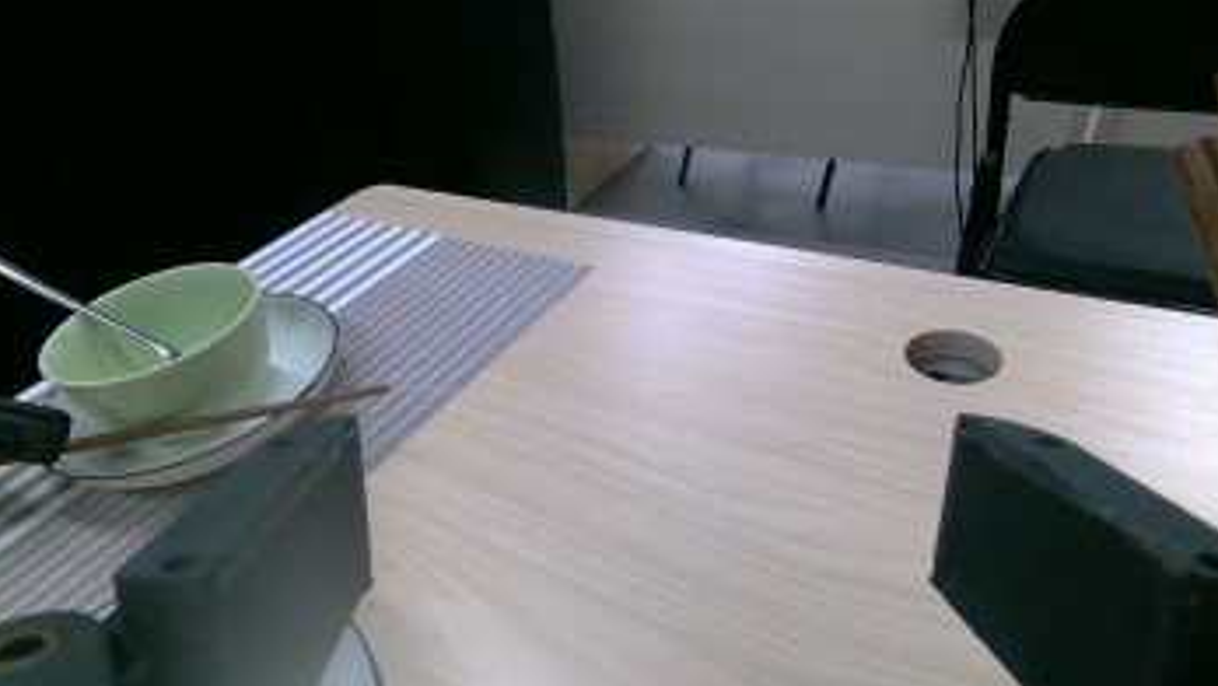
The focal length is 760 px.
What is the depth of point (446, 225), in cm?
63.9
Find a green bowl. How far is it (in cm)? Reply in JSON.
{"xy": [194, 306], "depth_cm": 48.2}
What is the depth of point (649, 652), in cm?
30.6
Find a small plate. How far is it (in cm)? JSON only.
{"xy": [169, 460], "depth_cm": 42.9}
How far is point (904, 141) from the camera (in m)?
1.51
